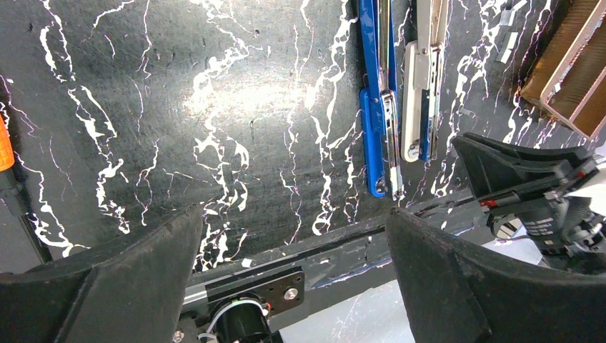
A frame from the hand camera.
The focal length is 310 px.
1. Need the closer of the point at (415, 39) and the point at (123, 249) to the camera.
the point at (123, 249)
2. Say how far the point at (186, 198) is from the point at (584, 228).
~39.8 cm
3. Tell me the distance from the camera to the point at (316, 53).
~29.4 cm
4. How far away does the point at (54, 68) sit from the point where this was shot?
~21.4 cm
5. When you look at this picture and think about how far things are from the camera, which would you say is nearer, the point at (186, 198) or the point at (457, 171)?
the point at (186, 198)
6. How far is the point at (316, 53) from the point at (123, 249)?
~25.6 cm
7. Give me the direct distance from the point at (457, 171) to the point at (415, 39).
~24.0 cm
